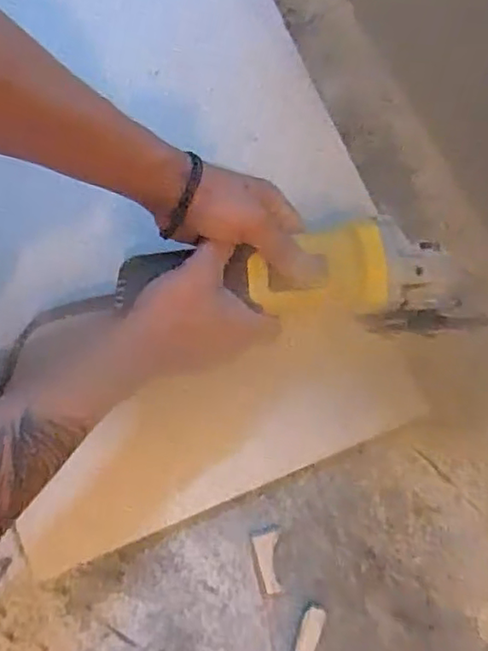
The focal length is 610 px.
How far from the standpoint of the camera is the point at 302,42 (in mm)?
600

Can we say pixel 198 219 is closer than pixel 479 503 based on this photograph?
Yes

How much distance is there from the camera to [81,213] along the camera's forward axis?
21.12 inches

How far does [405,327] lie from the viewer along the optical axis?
0.507 meters

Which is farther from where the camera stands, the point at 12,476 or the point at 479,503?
the point at 479,503

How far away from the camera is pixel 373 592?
0.530 metres

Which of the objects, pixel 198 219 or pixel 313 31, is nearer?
pixel 198 219

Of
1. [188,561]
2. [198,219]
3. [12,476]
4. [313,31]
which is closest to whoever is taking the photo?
[12,476]

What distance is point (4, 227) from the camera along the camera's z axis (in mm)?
535

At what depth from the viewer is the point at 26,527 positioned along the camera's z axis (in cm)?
51.9

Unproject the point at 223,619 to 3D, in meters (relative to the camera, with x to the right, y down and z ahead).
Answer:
(-0.020, 0.240, 0.524)

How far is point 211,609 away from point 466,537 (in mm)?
221

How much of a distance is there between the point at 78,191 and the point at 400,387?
0.333 metres

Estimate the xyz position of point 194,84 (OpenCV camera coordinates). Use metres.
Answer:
(-0.049, -0.237, 0.574)

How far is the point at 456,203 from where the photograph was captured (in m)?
0.579

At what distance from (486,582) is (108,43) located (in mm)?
591

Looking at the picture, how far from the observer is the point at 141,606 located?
52.1 cm

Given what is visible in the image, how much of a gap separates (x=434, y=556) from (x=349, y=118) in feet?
1.340

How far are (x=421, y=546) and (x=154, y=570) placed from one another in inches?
8.81

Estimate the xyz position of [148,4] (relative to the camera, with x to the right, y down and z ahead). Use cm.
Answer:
(-9.7, -32.7, 58.6)

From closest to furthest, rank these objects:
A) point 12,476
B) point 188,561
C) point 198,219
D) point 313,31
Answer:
point 12,476
point 198,219
point 188,561
point 313,31

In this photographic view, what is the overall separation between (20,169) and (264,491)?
0.356m

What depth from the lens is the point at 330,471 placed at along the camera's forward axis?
1.751 ft
